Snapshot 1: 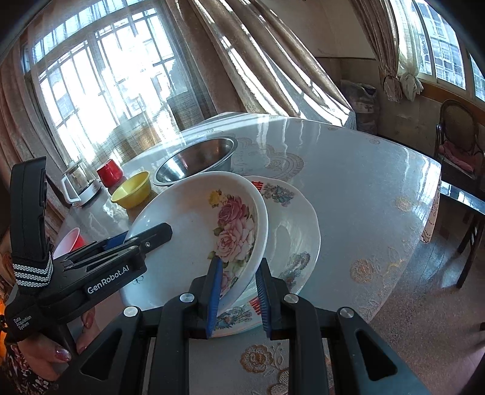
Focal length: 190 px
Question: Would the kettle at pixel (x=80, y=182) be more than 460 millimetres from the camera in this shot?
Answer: Yes

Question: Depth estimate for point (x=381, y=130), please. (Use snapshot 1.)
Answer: Close to 1438 millimetres.

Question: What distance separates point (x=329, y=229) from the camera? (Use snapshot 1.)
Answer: That's 194 millimetres.

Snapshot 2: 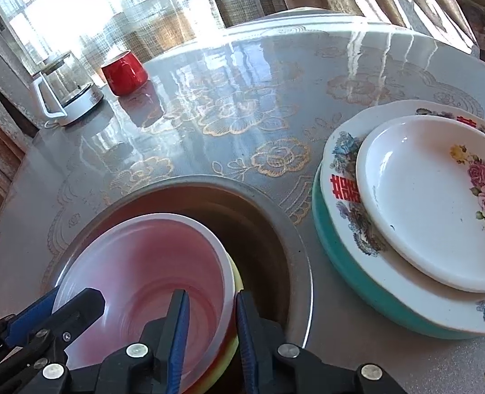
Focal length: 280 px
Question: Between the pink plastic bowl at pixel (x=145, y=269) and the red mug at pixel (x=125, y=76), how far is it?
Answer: ~500 millimetres

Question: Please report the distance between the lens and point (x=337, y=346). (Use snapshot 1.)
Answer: Roughly 52 millimetres from the viewpoint.

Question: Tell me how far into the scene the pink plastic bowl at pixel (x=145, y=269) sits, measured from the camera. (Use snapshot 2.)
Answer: Estimated at 163 millimetres.

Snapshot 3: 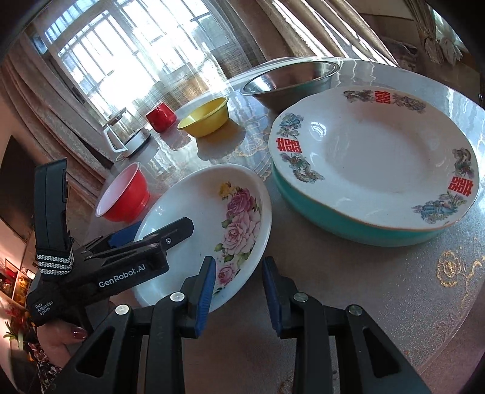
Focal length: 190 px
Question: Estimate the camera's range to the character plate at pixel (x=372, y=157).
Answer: It's about 125 millimetres away.

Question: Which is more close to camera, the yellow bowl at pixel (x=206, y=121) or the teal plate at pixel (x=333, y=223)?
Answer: The nearer one is the teal plate.

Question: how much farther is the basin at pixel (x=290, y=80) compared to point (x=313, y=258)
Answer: 152 millimetres behind.

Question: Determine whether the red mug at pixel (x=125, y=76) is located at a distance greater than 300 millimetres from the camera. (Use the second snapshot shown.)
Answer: Yes

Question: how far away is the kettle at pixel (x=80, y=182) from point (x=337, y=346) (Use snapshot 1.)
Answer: That's roughly 1047 millimetres.

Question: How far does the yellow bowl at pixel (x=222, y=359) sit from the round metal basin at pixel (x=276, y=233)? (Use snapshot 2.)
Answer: Just about 66 millimetres.

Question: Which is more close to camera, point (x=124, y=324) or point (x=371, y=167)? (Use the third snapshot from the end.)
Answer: Point (x=124, y=324) is nearer.

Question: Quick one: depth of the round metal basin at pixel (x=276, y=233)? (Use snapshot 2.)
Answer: That's 138 millimetres.

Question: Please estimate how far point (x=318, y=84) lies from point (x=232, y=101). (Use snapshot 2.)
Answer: roughly 122 millimetres

